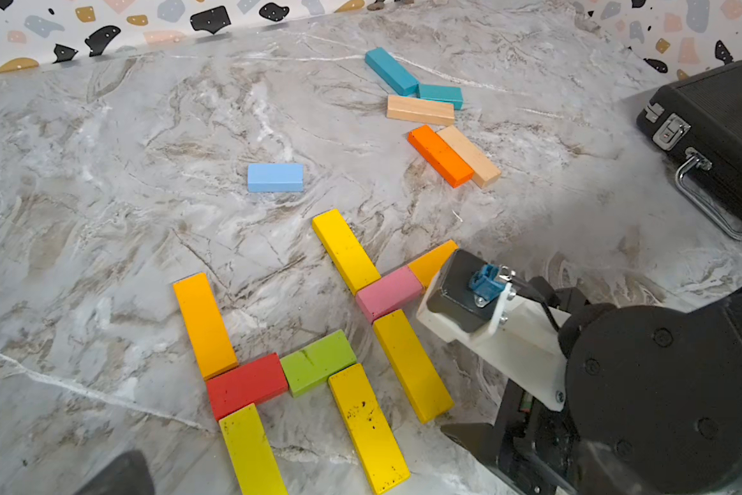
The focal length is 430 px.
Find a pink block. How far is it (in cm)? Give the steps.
Pixel: (384, 297)
Endpoints: (361, 309), (416, 278)
Span in the image = sqrt((416 - 361)**2 + (309 - 278)**2) = 63 px
Real span ~ 6.2 cm
Depth = focal length * real span / span in the image = 430 * 6.2 / 63 = 42.3 cm
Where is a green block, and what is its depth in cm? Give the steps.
Pixel: (325, 358)
Endpoints: (287, 378), (350, 347)
Span in the image = sqrt((350 - 287)**2 + (378 - 347)**2) = 70 px
Real span ~ 5.8 cm
Depth = focal length * real span / span in the image = 430 * 5.8 / 70 = 35.6 cm
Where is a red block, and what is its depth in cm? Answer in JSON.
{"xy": [256, 382], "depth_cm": 34.7}
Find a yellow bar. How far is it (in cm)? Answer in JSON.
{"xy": [379, 454], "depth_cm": 32.8}
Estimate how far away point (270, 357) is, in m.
0.36
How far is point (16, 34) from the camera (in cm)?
52.6
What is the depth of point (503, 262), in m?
0.46
